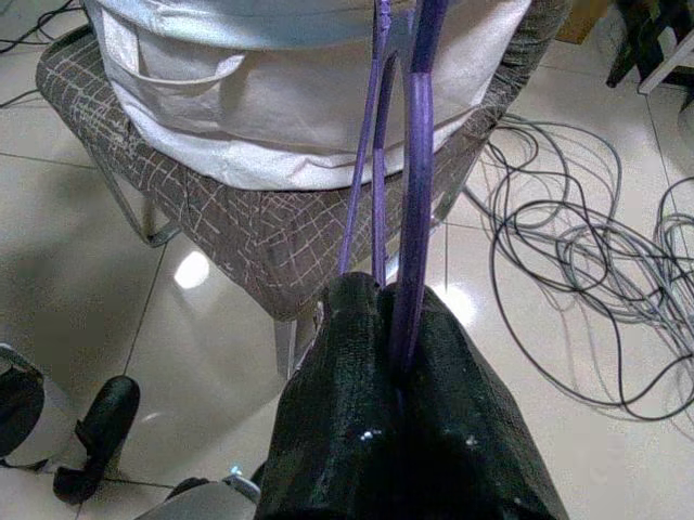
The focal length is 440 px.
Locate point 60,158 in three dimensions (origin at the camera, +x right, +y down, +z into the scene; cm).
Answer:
(-59.3, -20.6, 89.9)

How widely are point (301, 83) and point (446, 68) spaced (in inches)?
5.01

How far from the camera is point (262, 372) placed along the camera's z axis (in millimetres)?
753

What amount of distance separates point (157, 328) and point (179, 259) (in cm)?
13.6

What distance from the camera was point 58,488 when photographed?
622 millimetres

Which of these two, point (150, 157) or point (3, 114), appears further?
point (3, 114)

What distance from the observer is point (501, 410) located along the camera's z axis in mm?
61

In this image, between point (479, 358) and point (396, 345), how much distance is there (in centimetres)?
1.4

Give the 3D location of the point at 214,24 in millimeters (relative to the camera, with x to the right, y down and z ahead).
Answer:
(-79, -138, 257)

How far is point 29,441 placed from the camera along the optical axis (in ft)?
1.47

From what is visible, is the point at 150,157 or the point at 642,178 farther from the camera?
the point at 642,178

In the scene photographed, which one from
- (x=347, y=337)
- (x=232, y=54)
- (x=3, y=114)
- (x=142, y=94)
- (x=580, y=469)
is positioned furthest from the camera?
(x=3, y=114)

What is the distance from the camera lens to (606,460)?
75.2 cm

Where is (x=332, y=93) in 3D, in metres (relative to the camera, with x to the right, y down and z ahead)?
(-0.011, -0.120, 0.317)

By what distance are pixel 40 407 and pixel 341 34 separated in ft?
1.47

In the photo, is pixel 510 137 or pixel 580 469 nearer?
pixel 580 469

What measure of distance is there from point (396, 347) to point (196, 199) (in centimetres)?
38.3

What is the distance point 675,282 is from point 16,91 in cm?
146.7

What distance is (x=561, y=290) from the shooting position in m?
0.88

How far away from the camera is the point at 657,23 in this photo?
1.06 metres

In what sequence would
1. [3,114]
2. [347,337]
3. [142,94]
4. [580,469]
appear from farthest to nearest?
1. [3,114]
2. [580,469]
3. [142,94]
4. [347,337]

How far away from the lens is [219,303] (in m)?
0.80

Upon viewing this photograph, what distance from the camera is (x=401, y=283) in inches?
2.56
